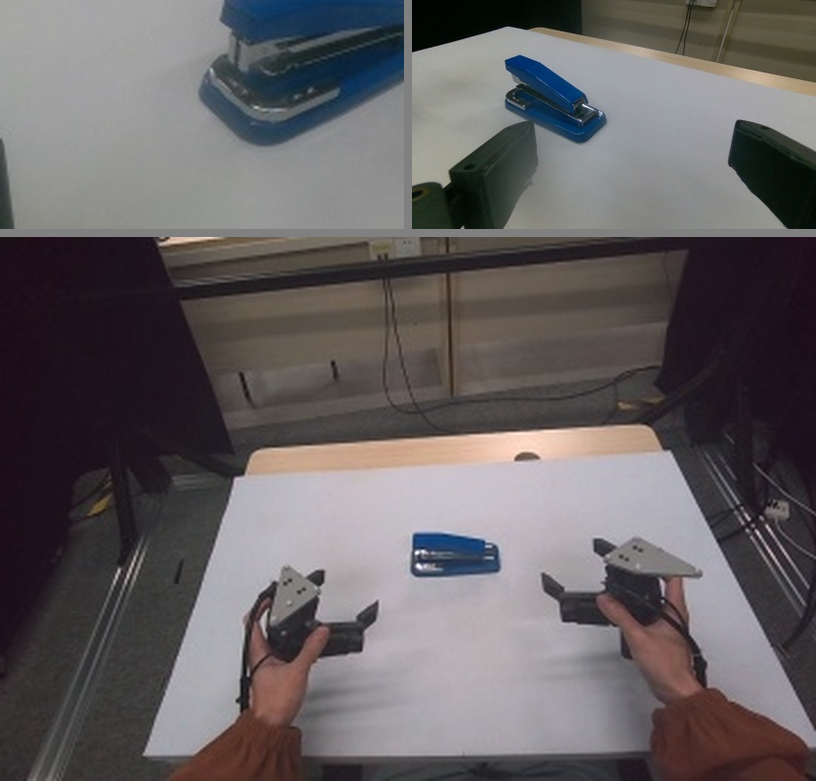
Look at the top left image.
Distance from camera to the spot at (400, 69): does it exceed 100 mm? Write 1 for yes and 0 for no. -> 1
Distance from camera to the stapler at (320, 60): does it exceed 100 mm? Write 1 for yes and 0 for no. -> 1
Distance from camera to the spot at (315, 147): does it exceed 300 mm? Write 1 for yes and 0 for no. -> 0
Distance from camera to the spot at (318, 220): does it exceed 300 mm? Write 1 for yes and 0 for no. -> 0
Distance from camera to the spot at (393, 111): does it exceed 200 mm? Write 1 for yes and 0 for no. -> 1
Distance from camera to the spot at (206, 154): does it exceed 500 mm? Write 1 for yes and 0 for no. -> 0
